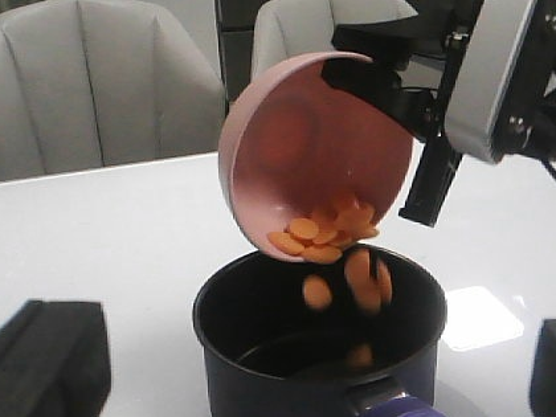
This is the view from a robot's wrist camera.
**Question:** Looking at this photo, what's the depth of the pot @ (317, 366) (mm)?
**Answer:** 507 millimetres.

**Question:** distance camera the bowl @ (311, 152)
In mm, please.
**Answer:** 438 millimetres.

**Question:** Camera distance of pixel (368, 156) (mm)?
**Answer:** 436 millimetres.

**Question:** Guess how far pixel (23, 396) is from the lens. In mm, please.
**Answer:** 92 millimetres.

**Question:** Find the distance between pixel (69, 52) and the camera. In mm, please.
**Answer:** 1304 millimetres.

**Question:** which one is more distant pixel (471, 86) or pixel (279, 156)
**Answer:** Pixel (279, 156).

